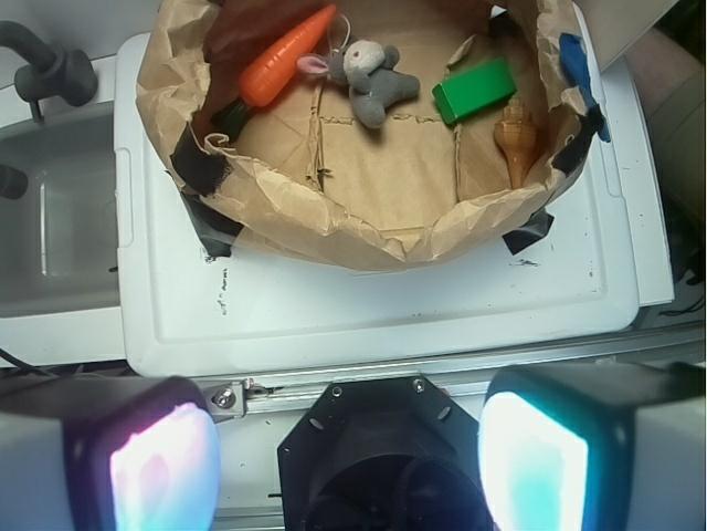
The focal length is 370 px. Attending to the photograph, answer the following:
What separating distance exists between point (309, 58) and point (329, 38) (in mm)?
29

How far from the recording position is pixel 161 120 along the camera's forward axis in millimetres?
176

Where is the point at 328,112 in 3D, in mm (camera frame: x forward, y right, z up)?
(285, -6, 125)

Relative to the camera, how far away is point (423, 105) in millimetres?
284

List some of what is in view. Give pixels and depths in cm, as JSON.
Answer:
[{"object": "white tray", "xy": [363, 299], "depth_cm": 27.9}, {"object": "green block", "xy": [473, 92], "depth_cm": 26.6}, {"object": "seashell", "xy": [515, 138], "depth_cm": 26.2}]

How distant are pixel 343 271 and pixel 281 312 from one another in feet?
0.186

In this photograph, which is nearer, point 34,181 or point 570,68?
point 570,68

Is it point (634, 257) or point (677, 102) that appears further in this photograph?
point (677, 102)

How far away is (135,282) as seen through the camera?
284mm

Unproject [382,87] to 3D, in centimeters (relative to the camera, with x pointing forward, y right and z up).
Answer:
(25.9, 3.4, 13.2)

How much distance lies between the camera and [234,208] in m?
0.177

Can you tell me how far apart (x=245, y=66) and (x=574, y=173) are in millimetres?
251

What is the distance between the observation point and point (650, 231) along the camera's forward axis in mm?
279

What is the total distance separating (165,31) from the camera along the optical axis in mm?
183

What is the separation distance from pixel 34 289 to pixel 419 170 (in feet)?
1.150

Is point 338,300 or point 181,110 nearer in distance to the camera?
point 181,110

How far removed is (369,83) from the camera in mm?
251

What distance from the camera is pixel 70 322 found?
0.289 m
